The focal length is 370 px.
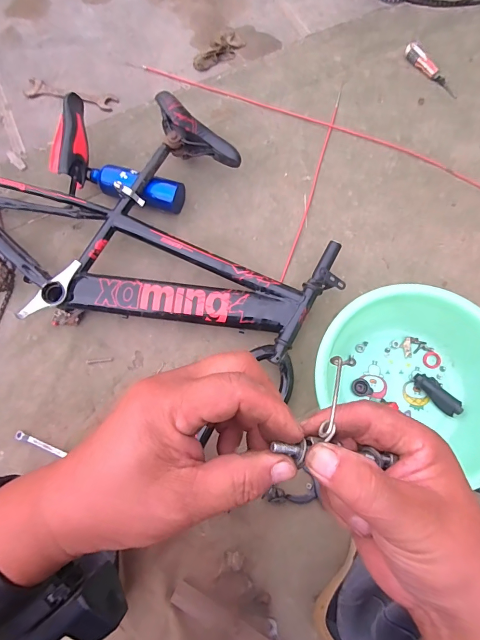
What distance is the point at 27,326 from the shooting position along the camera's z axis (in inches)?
31.26

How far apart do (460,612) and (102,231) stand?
782mm

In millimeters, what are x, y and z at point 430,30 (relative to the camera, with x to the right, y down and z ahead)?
(514, -782, 993)

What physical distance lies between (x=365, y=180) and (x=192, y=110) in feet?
1.50

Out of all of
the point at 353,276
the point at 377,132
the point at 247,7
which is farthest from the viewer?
the point at 247,7

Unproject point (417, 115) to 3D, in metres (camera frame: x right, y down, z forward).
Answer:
(0.441, -0.507, 0.913)

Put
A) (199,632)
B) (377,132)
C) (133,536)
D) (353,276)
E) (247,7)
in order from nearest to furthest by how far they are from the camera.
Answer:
(133,536) → (199,632) → (353,276) → (377,132) → (247,7)

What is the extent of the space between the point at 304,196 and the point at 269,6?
0.59 metres

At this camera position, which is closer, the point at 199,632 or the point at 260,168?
the point at 199,632

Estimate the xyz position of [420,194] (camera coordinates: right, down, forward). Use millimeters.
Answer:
(422, -294, 859)

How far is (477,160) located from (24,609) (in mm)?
1117

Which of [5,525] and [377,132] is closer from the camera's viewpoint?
[5,525]

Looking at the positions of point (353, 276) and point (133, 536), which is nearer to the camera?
point (133, 536)

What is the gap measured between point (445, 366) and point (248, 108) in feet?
2.53

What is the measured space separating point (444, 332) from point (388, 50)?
77.6 cm

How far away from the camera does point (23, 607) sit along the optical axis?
195 millimetres

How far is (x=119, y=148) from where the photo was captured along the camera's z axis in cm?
89.4

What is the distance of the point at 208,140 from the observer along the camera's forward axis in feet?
2.56

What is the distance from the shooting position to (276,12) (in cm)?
100.0

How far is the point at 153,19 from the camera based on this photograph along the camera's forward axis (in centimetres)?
99.7

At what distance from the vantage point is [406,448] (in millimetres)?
206

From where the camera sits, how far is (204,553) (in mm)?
684

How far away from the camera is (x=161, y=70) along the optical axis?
96.5 cm
